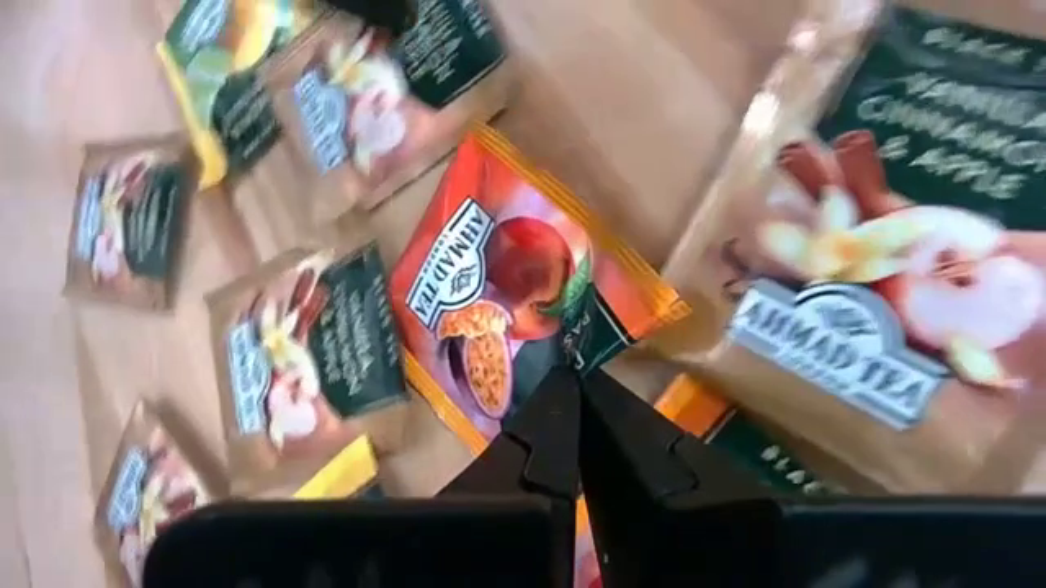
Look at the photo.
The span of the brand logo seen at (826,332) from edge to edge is 1.9 centimetres.
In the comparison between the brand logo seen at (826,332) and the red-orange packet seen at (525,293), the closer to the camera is the brand logo.
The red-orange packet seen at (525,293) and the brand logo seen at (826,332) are 6.0 centimetres apart.
